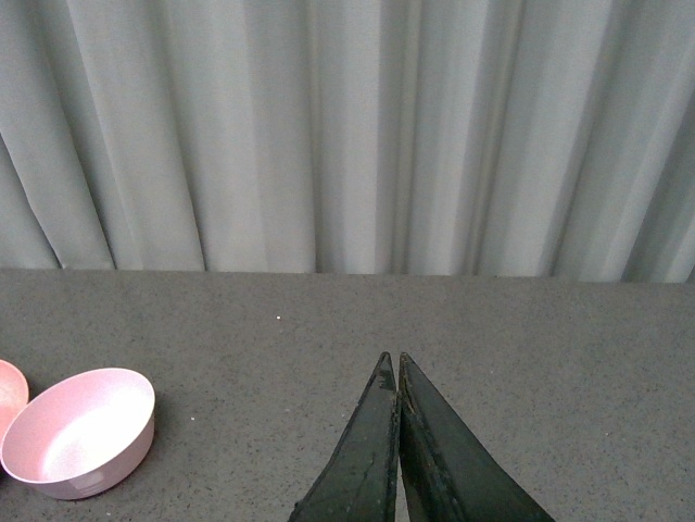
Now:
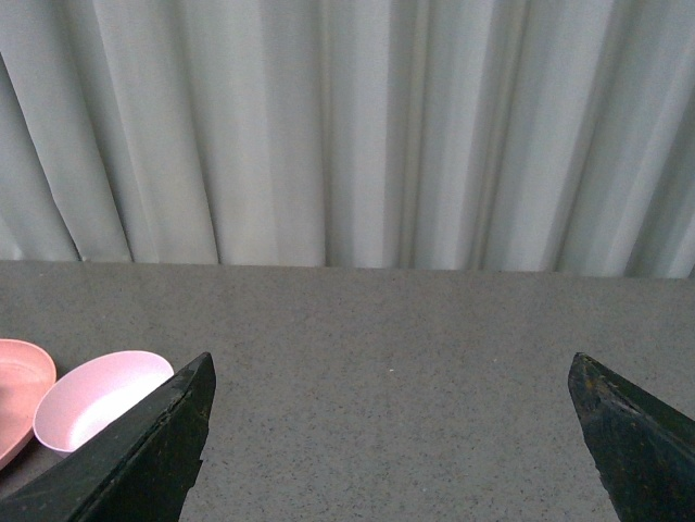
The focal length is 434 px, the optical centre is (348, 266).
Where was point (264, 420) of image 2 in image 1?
[250, 440]
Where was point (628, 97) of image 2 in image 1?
[626, 97]
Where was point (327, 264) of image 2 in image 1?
[317, 270]
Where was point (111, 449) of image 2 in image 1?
on the gripper
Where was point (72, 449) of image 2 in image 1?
[45, 480]
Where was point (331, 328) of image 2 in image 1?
[322, 339]
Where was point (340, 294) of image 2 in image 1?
[331, 302]
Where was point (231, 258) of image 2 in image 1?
[218, 264]
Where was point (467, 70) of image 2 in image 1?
[461, 69]
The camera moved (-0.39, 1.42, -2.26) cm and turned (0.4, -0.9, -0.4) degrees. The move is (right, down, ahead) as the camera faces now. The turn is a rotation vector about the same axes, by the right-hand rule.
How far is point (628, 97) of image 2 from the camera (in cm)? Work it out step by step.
In image 1: (626, 97)
Lens distortion: small
Corrected for the turn = (626, 97) rotated by (-0.4, 0.9, 0.4) degrees = (636, 101)
Disparity in x = 636 − 628 = 8 px, too small to triangulate
Depth by eye ≈ 59.4 cm
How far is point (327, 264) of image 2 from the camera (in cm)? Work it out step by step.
In image 1: (317, 270)
Lens distortion: small
Corrected for the turn = (317, 270) rotated by (-0.4, 0.9, 0.4) degrees = (324, 273)
Disparity in y = 273 − 264 = 9 px, too small to triangulate
Depth by eye ≈ 74.6 cm
